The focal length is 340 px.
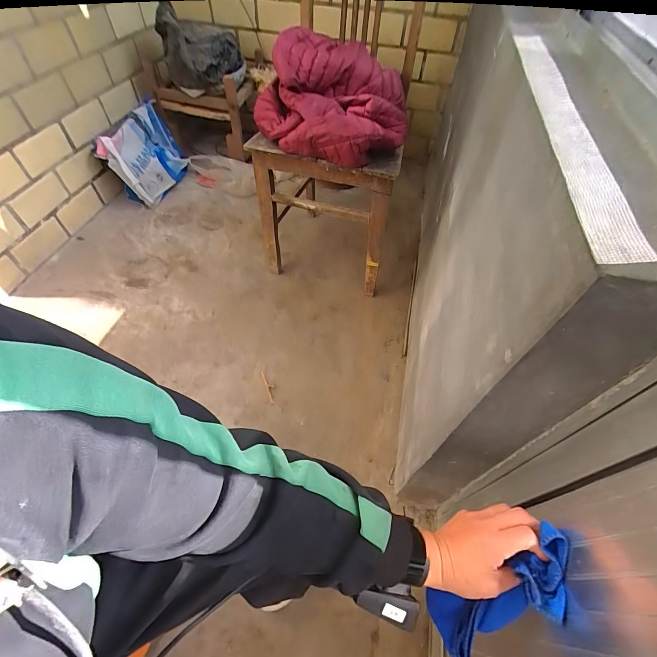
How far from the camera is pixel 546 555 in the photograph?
0.379 metres

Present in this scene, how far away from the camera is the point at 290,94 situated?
3.015ft

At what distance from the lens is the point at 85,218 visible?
5.046ft

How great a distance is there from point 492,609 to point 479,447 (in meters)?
0.189

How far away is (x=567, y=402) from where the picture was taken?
364mm

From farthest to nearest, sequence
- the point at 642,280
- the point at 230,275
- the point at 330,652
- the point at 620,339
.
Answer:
the point at 230,275, the point at 330,652, the point at 620,339, the point at 642,280

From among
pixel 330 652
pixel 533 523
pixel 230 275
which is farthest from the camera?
pixel 230 275

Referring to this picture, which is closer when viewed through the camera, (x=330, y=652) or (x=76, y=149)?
(x=330, y=652)

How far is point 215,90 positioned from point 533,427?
1.985 metres

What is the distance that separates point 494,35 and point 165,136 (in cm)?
164.5

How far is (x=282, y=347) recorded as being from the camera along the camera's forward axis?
3.838 feet

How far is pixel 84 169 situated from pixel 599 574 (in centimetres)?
198.7

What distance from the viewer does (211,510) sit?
25.3 centimetres

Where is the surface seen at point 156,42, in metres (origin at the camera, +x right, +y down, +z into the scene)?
(-0.824, -1.369, 1.651)

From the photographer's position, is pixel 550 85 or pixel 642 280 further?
pixel 550 85

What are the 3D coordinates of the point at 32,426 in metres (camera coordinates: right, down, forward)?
(-0.134, 0.045, 0.156)

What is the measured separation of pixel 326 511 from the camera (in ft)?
1.071

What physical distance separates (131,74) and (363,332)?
180.1 centimetres

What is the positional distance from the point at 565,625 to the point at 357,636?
0.507 m

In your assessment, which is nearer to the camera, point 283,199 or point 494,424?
point 494,424

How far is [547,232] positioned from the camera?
327mm

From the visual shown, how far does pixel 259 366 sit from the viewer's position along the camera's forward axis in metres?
1.131

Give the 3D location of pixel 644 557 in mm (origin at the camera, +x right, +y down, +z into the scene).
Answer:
(255, 185, 278)
